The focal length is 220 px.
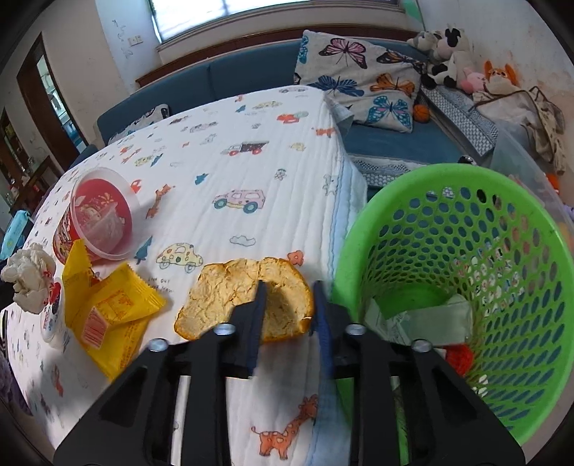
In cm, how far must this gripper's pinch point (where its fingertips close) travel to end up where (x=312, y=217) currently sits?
6.1

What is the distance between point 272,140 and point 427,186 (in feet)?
0.579

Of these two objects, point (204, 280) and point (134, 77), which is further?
point (134, 77)

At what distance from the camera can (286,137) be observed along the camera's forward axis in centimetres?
24.5

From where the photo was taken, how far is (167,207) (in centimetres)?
20.7

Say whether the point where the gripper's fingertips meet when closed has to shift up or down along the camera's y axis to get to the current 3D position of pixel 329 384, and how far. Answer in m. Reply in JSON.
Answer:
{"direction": "down", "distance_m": 0.046}

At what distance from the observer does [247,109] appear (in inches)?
12.97

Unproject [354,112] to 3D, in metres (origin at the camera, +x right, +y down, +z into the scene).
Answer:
(0.266, -0.485, 0.777)

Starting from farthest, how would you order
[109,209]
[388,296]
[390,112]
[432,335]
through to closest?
1. [390,112]
2. [388,296]
3. [432,335]
4. [109,209]

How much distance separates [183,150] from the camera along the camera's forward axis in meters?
0.279

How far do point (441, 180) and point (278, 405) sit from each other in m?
0.217

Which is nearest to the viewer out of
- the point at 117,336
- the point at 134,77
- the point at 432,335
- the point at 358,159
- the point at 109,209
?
the point at 117,336

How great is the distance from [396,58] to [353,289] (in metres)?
1.098

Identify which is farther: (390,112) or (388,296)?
(390,112)

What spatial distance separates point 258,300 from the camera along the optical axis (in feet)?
0.312

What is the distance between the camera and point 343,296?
0.122 meters

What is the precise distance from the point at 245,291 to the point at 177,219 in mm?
123

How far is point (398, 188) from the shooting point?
0.160 metres

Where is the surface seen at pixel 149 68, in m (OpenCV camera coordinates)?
(-1.164, -1.354, 1.176)

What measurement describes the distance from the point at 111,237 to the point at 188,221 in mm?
83

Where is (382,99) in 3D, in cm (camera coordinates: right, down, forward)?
(39.0, -55.0, 74.3)

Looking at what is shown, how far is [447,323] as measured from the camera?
0.206m

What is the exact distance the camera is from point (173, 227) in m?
0.187

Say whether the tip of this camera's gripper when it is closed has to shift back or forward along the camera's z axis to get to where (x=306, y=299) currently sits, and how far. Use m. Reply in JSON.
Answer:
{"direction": "back", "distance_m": 0.023}

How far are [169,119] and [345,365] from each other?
1.746 feet

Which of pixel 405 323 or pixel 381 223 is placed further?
pixel 405 323

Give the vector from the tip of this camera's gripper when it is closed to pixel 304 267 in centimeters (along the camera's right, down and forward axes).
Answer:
(0.9, -1.3, 1.2)
